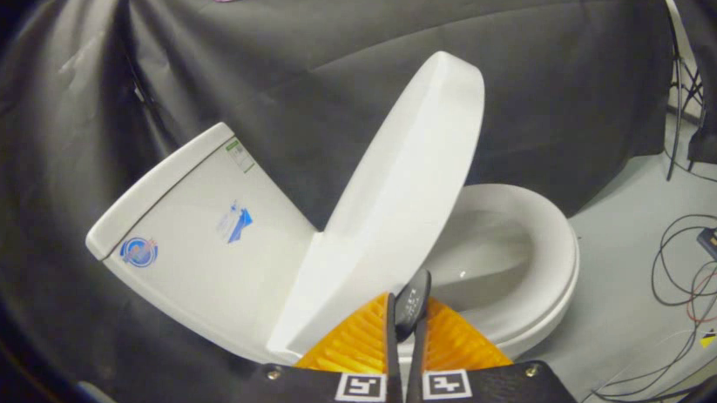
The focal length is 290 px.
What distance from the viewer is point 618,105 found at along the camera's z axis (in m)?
0.46

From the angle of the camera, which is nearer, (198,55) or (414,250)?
(414,250)

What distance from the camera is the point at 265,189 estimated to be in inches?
21.18

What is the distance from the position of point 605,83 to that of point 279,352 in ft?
3.04

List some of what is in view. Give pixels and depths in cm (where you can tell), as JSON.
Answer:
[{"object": "seat", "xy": [536, 273], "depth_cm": 28.7}, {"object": "open bowl", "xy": [492, 256]}, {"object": "tank", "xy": [205, 230], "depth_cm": 38.1}]

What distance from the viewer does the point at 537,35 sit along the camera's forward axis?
1.412ft

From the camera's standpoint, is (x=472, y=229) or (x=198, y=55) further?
(x=198, y=55)

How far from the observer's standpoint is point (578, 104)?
1.634ft

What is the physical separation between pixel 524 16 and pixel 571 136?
1.185ft

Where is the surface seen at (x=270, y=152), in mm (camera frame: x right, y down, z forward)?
(-258, -157, 791)

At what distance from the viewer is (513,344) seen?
24.7 centimetres

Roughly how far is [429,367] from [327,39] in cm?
69.8

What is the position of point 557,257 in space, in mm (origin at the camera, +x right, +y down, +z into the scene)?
(236, 82, 280)

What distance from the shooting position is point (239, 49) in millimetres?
613

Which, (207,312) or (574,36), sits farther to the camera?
(574,36)

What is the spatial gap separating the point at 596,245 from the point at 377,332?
0.73m

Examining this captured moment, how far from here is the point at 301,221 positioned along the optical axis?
59.2 cm

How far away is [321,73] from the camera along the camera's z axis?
2.029 ft
